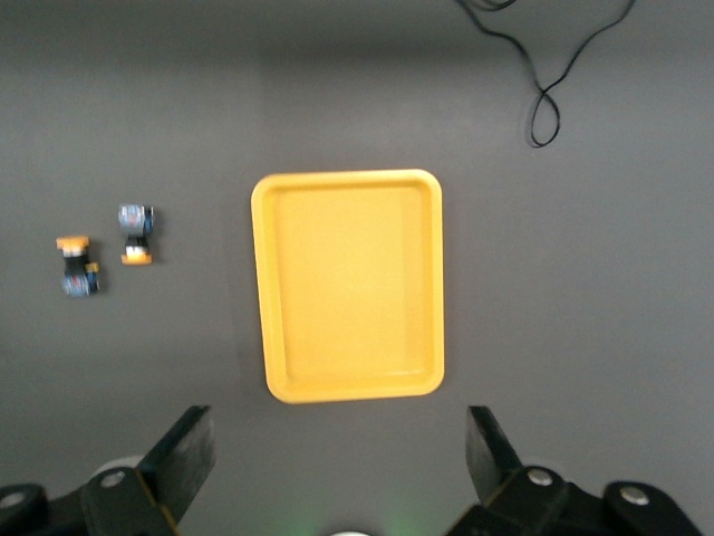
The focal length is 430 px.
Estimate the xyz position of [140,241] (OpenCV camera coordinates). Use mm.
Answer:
(-313, -40, 611)

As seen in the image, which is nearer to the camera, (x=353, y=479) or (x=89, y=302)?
(x=89, y=302)

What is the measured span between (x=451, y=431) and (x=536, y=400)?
0.478 feet

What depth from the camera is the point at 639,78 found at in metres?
0.616

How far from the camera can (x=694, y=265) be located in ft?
2.181

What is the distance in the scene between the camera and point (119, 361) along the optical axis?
0.661 metres

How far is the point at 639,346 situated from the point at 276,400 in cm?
58.6

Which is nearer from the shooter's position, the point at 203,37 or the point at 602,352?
the point at 203,37

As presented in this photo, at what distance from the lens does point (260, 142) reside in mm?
614

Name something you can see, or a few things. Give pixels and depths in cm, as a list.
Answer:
- yellow tray (347,278): 64.8 cm

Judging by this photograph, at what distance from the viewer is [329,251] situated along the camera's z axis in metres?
0.640

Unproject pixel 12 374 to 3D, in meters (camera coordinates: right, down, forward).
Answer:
(-0.535, 0.162, 0.658)

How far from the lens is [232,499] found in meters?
0.705

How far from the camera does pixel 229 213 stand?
629mm

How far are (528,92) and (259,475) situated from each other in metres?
0.719

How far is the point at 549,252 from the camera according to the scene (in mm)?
654

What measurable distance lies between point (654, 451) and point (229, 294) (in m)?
0.743

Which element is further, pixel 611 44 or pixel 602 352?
pixel 602 352
